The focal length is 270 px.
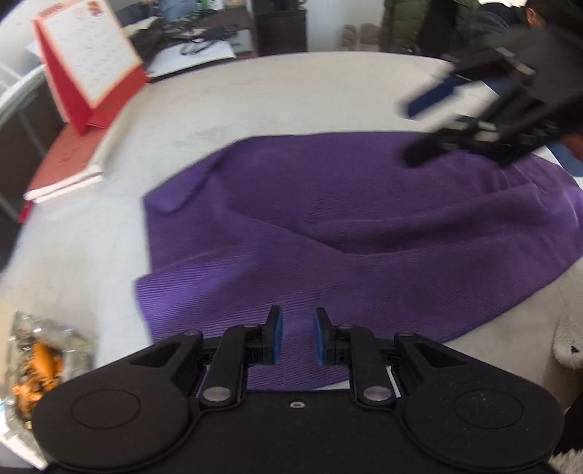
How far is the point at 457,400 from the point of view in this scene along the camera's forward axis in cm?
5.1

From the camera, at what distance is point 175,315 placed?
18.7 centimetres

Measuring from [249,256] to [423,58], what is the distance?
59.3cm

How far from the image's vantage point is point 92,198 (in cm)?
27.1

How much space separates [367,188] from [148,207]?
22.3cm

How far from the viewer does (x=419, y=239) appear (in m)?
0.219

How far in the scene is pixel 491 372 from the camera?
2.28 inches

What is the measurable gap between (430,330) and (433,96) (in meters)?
0.171

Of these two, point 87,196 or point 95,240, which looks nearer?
point 95,240

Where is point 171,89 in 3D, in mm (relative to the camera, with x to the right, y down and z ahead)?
(-233, -295, 400)

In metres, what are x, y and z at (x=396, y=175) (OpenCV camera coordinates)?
(0.101, -0.075, 0.256)

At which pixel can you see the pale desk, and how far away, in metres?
[255,102], 0.343 metres

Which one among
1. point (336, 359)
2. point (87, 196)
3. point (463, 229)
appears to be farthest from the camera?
point (87, 196)

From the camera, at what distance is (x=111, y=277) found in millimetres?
214

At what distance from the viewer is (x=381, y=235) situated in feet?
0.723

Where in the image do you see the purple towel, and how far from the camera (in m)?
[328,225], 0.227 m

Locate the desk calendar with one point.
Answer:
(87,62)

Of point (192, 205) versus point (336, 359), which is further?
point (192, 205)

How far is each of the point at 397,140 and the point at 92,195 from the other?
0.387 metres

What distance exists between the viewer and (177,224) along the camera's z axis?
0.239 metres
